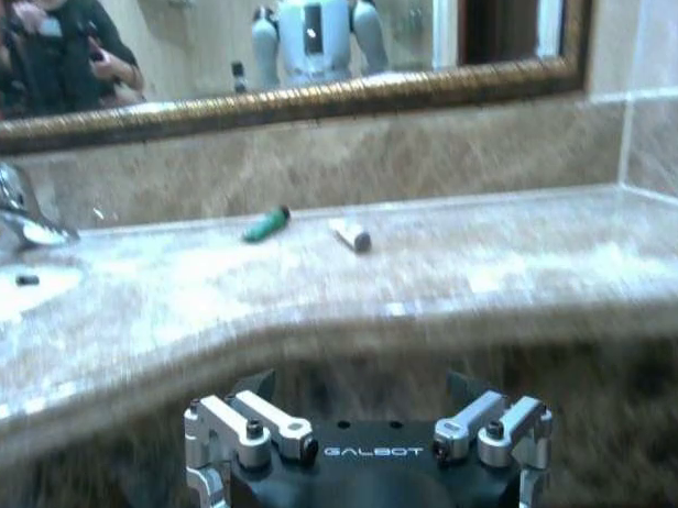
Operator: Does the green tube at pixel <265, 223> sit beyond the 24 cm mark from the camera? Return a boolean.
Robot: true
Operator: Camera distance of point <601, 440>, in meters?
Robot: The range from the camera to point <601, 440> is 0.365 m.
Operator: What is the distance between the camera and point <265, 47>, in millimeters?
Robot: Along the camera's viewing axis, point <265, 47> is 1425 mm out.
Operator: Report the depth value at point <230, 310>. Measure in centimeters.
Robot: The range from the camera to point <230, 310> is 37.1 cm.
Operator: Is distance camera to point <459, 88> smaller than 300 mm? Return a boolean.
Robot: false
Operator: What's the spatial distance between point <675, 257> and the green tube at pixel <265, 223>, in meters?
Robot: The 3D distance between point <675, 257> and the green tube at pixel <265, 223> comes to 0.527 m.
